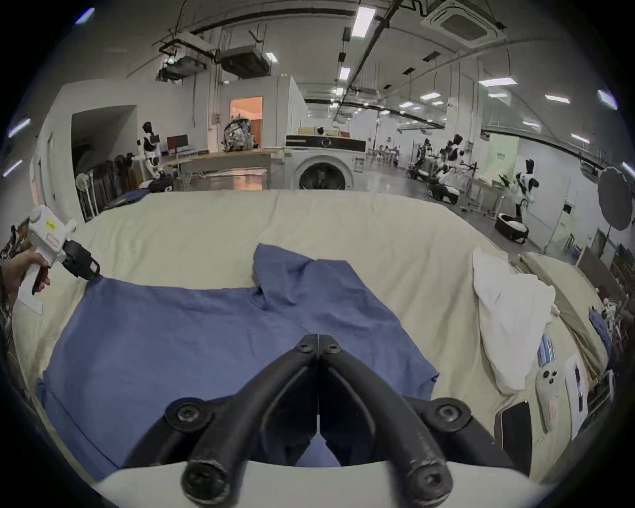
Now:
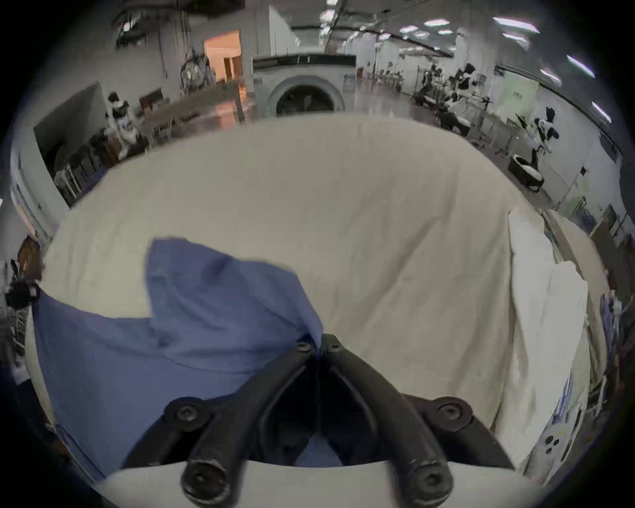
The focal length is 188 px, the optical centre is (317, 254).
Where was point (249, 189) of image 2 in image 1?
[311, 234]
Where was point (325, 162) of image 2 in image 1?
[353, 225]
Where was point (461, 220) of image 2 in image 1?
[435, 257]
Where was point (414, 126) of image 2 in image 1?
[410, 201]
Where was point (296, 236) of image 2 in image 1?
[346, 259]
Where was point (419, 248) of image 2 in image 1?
[411, 268]
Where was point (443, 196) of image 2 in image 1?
[424, 245]
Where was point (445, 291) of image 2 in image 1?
[427, 286]
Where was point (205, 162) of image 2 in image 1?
[267, 212]
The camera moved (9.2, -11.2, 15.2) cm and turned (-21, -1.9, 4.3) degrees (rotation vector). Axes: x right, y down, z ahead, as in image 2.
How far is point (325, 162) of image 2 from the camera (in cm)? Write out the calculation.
Same point in image 1: (353, 225)
Lens distortion: too large to triangulate
Estimated depth ≈ 29.7 cm
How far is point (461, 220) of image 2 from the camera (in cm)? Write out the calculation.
Same point in image 1: (435, 257)
Lens distortion: too large to triangulate
Estimated depth ≈ 22.2 cm
